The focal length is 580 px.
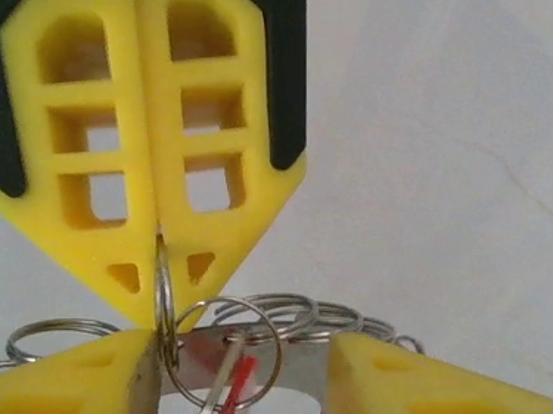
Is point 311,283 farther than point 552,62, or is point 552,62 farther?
point 552,62

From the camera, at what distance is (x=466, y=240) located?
35.0 cm

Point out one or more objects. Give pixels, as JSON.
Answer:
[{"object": "keyring", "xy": [277, 355]}]

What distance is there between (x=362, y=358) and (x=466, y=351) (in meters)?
0.241

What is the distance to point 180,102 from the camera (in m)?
0.087

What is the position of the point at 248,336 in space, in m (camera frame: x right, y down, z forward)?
(-0.006, 0.025, 0.117)

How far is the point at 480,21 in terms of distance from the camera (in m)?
0.522

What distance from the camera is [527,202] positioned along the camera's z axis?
381 mm

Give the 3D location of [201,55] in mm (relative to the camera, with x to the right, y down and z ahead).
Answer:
(-13, -26, 97)

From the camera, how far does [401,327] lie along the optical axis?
30.4 cm

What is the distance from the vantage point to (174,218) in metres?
0.094

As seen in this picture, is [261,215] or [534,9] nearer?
[261,215]

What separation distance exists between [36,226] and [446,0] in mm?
525

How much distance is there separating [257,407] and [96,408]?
206 mm

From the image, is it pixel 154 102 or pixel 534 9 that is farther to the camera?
pixel 534 9

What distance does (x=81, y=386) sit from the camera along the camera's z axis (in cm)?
7.2

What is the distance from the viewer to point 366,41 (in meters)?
0.466

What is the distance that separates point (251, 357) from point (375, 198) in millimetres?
251
